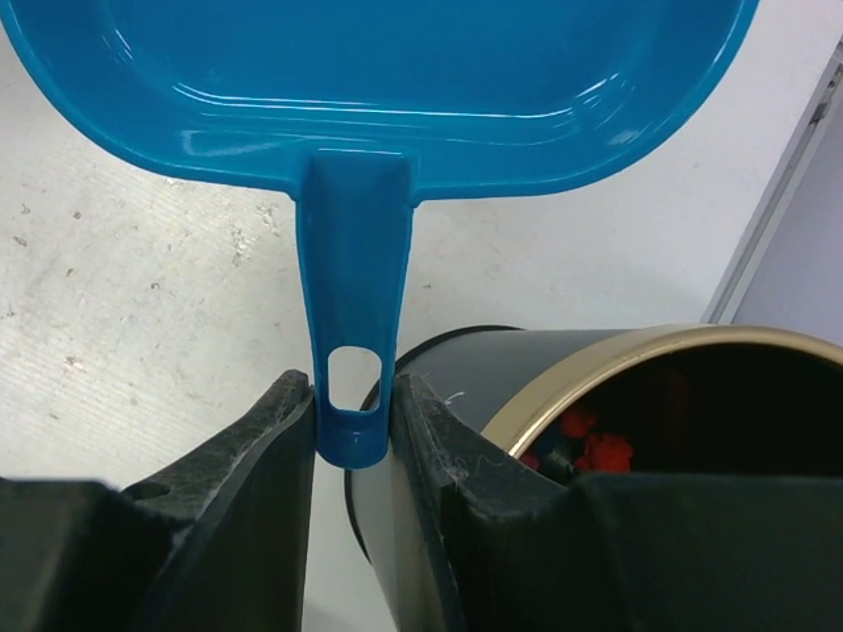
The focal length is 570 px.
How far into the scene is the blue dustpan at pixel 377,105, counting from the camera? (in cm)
The depth is 11.2 centimeters.
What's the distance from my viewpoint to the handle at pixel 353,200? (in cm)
Looks like 10.5 centimeters.
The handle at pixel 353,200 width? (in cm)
About 1.9 centimeters.
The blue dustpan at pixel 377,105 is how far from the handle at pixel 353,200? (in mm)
Roughly 22 millimeters in a straight line.
